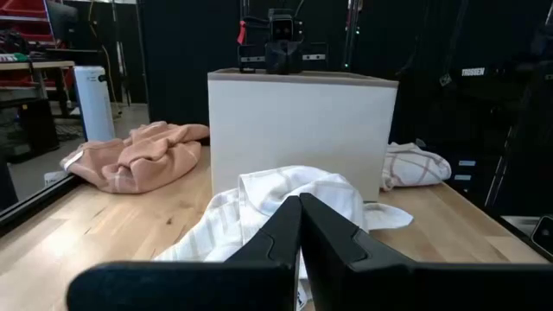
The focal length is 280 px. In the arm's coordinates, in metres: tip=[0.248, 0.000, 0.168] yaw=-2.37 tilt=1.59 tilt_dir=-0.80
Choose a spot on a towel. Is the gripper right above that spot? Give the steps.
Towel: pixel (243, 206)
Spot straight below the gripper: below the image
Error right in the image ≈ -0.052 m
Error up in the image ≈ 0.202 m
Image right, in the arm's axes = (cos(yaw), sin(yaw)) = (cos(-2.37), sin(-2.37)) = (-0.717, -0.697)
Image up, in the arm's axes = (-sin(yaw), cos(yaw)) = (0.697, -0.717)
Move = error right × image right + error up × image up = -0.052 × (-0.717, -0.697) + 0.202 × (0.697, -0.717) = (0.178, -0.109) m
Target = tip + move = (0.248, 0.000) + (0.178, -0.109) = (0.426, -0.109) m
Length of the move = √(0.178² + (-0.109)²) = 0.209 m
Lined up (within 0.02 m)? 0.209 ≥ 0.02, so no
